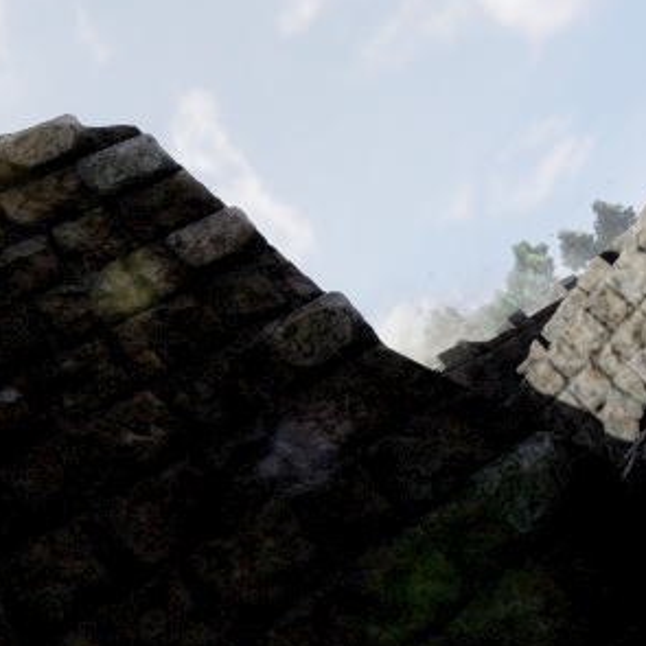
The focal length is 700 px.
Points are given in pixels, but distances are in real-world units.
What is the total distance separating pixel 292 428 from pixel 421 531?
86 cm

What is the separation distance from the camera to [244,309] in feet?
14.3

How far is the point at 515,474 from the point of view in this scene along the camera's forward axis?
397 centimetres

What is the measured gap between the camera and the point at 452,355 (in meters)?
12.3

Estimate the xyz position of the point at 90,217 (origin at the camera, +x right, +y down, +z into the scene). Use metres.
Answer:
(-1.59, -0.71, 4.60)

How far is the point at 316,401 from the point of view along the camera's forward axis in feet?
13.3

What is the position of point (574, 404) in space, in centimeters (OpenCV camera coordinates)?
(344, 117, 1059)

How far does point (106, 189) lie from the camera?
15.5ft

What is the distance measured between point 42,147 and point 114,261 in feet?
3.87

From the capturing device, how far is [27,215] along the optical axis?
4529 millimetres

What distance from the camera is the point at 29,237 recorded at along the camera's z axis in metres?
4.42

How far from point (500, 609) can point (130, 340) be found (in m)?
2.45

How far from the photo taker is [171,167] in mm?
4945

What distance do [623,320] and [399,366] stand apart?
5.94 m

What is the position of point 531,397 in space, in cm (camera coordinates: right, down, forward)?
(304, 116, 1126)

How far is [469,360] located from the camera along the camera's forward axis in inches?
483

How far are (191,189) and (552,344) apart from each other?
6974 millimetres
